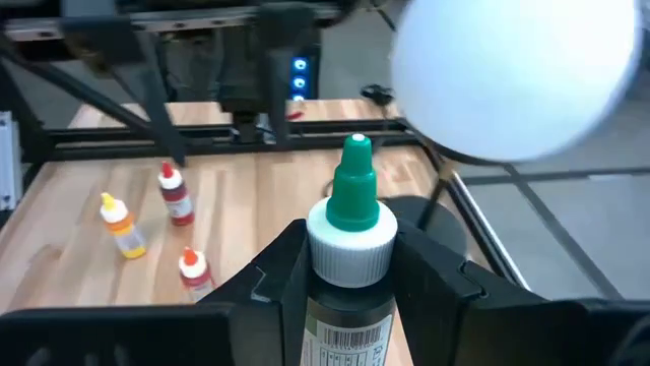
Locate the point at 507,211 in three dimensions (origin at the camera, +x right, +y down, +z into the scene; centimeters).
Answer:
(98.9, 16.9, 176.4)

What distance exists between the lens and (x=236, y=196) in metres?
0.572

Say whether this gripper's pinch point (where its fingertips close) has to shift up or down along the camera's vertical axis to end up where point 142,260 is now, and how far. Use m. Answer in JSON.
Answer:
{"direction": "down", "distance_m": 0.097}

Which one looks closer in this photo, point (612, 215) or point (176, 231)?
point (176, 231)

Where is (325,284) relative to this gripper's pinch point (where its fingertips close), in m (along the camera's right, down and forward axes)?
(-0.010, 0.012, -0.013)

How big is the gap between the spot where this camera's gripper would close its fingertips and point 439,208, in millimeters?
478

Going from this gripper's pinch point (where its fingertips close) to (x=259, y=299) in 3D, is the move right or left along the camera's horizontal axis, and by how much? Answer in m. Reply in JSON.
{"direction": "left", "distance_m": 0.022}

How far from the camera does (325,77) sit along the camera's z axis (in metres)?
2.635

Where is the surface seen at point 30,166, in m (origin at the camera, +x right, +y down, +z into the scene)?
(-0.523, -0.025, 0.583)

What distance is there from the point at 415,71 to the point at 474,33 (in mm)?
56

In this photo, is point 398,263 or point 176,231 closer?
point 398,263

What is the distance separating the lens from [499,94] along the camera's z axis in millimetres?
252

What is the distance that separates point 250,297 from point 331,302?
0.131 ft

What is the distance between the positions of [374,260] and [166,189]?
0.442 m

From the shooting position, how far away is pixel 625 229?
1731 mm

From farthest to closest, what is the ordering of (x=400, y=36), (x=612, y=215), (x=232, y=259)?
(x=612, y=215)
(x=232, y=259)
(x=400, y=36)

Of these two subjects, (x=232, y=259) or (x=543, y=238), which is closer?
(x=232, y=259)

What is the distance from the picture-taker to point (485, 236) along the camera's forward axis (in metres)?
0.532

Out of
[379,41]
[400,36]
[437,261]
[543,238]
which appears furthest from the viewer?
[379,41]

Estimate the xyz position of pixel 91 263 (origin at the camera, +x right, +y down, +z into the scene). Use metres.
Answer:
(-0.328, 0.118, 0.462)

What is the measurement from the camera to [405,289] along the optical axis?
0.279 feet

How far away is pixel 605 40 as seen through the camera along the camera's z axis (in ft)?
0.781

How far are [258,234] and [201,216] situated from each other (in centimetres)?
10.1

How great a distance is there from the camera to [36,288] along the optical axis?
0.431m

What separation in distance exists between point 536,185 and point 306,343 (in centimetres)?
221.4

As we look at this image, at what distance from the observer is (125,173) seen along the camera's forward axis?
1.938ft

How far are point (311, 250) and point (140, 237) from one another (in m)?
0.455
